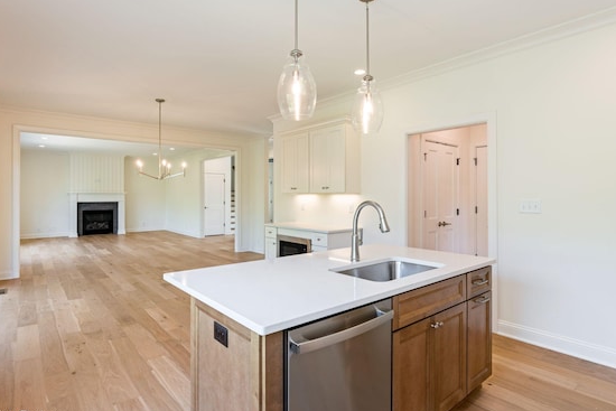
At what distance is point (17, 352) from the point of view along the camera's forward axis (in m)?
2.75

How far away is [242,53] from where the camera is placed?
3.25m

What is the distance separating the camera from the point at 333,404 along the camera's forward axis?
136 centimetres

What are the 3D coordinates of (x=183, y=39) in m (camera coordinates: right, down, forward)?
(-1.12, -1.48, 2.95)

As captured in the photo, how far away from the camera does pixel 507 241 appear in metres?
3.29

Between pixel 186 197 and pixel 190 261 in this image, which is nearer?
pixel 190 261

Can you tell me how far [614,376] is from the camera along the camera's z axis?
8.56 feet

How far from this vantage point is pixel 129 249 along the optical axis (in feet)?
26.2

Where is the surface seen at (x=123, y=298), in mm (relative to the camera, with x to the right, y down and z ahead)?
(-2339, 1175, 4219)

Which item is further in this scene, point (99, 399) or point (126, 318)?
point (126, 318)

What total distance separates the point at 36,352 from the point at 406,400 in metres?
2.95

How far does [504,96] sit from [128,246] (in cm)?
835

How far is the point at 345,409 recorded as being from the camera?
1.41 meters

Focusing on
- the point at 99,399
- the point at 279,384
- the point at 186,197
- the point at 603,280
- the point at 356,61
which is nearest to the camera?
the point at 279,384

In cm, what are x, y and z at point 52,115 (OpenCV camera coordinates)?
(-419, -146, 532)

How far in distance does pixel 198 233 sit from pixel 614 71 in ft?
30.7

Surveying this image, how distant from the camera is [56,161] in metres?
9.82

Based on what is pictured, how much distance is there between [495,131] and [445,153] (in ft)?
4.80

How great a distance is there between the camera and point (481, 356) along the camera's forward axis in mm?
2270

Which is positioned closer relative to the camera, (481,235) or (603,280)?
(603,280)

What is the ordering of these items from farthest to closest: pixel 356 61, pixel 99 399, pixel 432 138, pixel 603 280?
pixel 432 138 → pixel 356 61 → pixel 603 280 → pixel 99 399

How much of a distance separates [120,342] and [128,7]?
2.76 m

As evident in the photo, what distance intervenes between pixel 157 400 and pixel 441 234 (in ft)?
13.0
